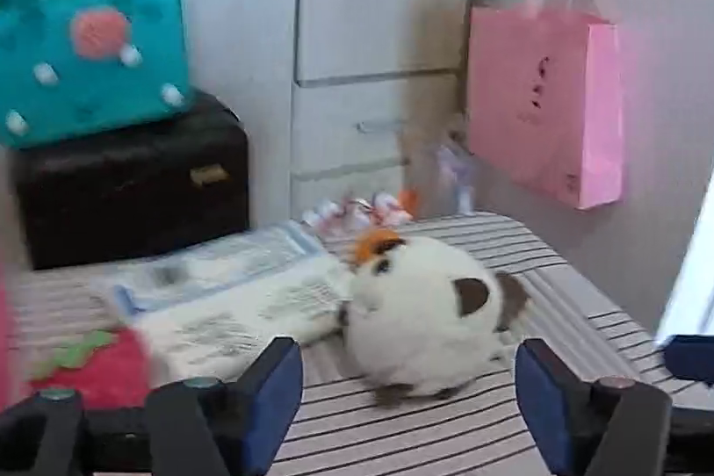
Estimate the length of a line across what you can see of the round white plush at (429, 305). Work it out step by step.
Real size ~ 7.5 cm
Edges: (411, 398), (443, 241)
Size in the image = sqrt((443 - 411)**2 + (398 - 241)**2) = 160 px
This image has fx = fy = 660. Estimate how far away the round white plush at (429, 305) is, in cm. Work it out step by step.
Distance from the camera = focal length * real size / size in the image = 660 * 7.5 / 160 = 30.9 cm
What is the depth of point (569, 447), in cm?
9.2
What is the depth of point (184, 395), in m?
0.090
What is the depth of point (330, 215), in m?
1.248
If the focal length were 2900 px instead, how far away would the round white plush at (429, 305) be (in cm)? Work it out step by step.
Distance from the camera = focal length * real size / size in the image = 2900 * 7.5 / 160 = 135.9 cm
